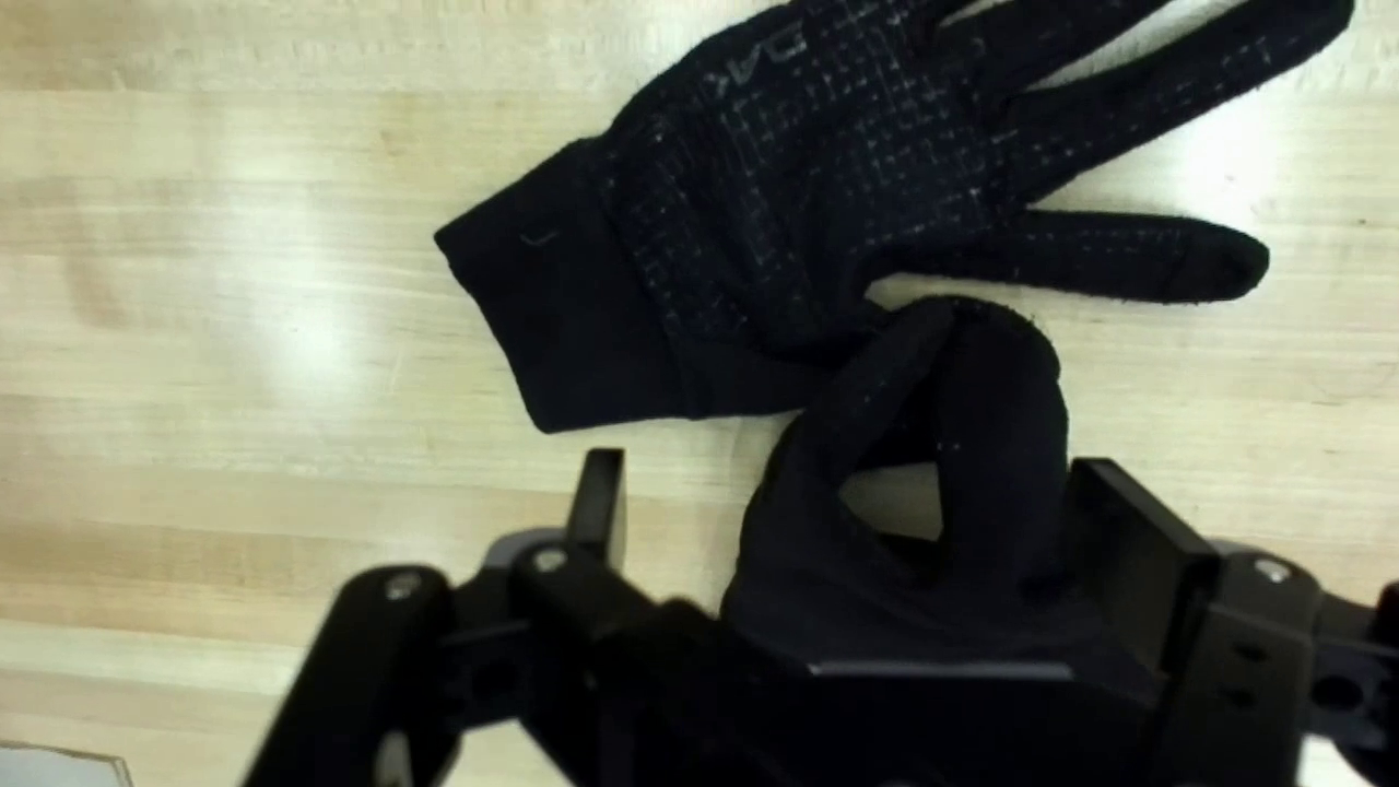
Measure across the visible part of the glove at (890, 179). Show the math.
Actual size: about 20.9 cm
Edge pixels: (464, 286), (1244, 91)
Size in pixels = sqrt((1244 - 464)^2 + (286 - 91)^2) = 804 px
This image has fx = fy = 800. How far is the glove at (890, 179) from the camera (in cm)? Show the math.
Distance from the camera = focal length * actual size / size in pixels = 800 * 20.9 / 804 = 20.8 cm
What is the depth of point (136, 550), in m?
0.317
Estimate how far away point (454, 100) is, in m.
0.234
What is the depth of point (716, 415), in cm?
24.3
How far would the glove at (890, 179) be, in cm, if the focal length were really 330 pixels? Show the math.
Distance from the camera = focal length * actual size / size in pixels = 330 * 20.9 / 804 = 8.6 cm
